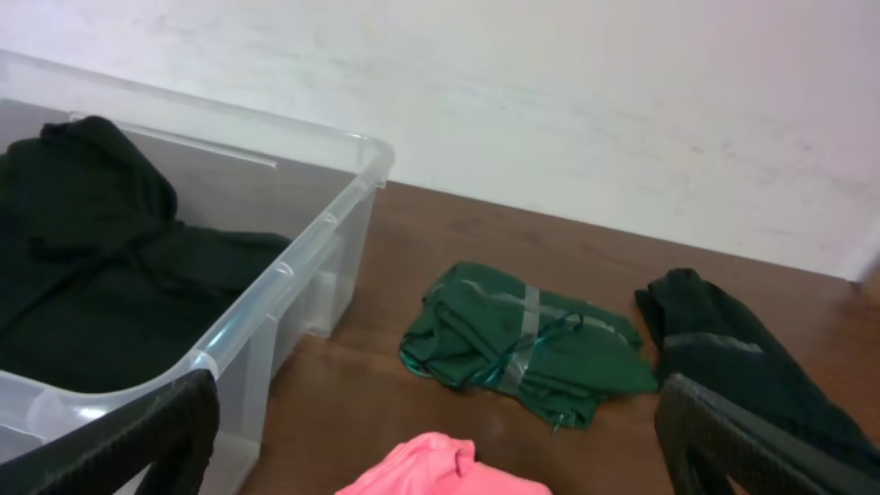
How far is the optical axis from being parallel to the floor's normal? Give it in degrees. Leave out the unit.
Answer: 60
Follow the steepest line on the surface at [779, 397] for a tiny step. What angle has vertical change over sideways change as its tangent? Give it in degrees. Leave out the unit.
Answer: 7
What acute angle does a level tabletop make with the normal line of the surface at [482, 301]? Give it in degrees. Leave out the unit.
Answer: 83
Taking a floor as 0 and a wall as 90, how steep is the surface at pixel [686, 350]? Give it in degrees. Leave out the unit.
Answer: 36
